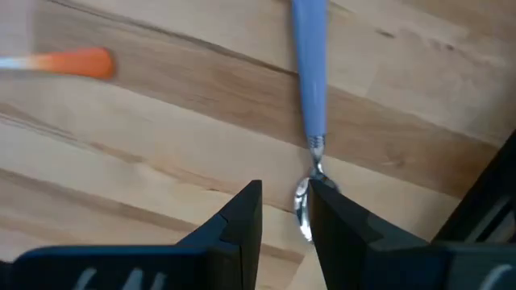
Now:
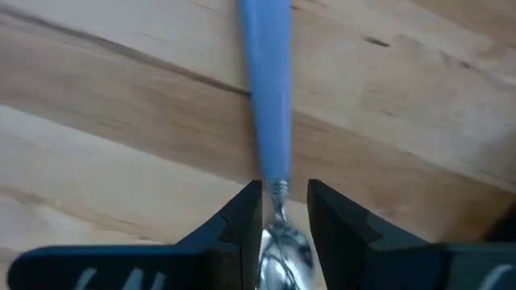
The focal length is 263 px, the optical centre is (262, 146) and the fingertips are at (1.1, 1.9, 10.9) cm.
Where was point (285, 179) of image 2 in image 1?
[321, 135]
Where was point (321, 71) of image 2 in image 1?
[346, 56]
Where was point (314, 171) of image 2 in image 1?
[342, 131]
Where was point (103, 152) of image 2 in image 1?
[189, 121]
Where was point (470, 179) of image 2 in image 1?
[460, 134]
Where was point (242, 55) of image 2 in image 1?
[292, 47]
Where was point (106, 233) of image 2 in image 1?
[185, 185]
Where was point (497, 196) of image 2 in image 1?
[484, 149]
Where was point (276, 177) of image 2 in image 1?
[315, 135]
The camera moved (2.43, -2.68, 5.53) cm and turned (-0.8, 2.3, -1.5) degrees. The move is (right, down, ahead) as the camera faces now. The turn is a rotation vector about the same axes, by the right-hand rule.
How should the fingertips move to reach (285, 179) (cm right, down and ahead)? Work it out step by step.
Match in image 1: (321, 135)
Lens distortion: small
Without the rotation = (321, 135) rotated by (0.8, -2.3, 1.5) degrees = (310, 133)
Shift in y = 133 - 179 = -46 px
Pixels from centre = 133 - 146 = -13 px
Depth = (focal length · move down - pixels from centre · move ahead) / shift = (263 · (-2.68) - (-13) · 5.53) / (-46) = (-704.84 - (-71.89)) / (-46) = -632.95 / (-46) = 13.8 cm
Right of the camera = (x - centre x) · depth / focal length = (285 - 262) · 13.8 / 263 = 1.2 cm
Down from the camera = (y - centre y) · depth / focal length = (179 - 146) · 13.8 / 263 = 1.7 cm
From the fingertips = (right, down, depth) - fingertips = (1.2, 1.7, 13.8) - (1.1, 1.9, 10.9) = (0.1, -0.2, 2.9) cm
Between the fingers? no
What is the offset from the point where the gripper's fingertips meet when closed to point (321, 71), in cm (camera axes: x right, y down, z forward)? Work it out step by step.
Match in image 1: (346, 56)
Lens distortion: small, but the point shifts too little to triangulate reliably
Depth by eye ≈ 12.8 cm
Right of the camera = (x - centre x) · depth / focal length = (321 - 262) · 12.8 / 263 = 2.9 cm
Down from the camera = (y - centre y) · depth / focal length = (71 - 146) · 12.8 / 263 = -3.7 cm
From the fingertips = (right, down, depth) - fingertips = (2.9, -3.7, 12.8) - (1.1, 1.9, 10.9) = (1.8, -5.6, 1.9) cm
Between the fingers? no
